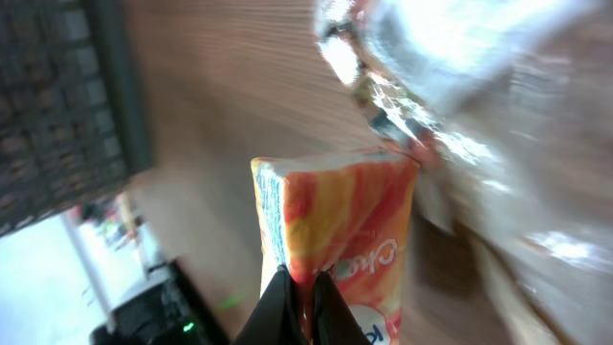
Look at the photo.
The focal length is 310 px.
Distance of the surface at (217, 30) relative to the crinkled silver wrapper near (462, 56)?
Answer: Approximately 15.7 cm
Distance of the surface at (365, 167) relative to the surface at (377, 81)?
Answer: Approximately 4.6 cm
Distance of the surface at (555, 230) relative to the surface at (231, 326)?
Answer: Approximately 37.7 cm
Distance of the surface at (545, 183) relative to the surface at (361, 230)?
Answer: Approximately 5.2 cm
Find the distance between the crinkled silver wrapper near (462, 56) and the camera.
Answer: Approximately 9.2 cm
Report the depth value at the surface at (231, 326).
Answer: Approximately 38.1 cm
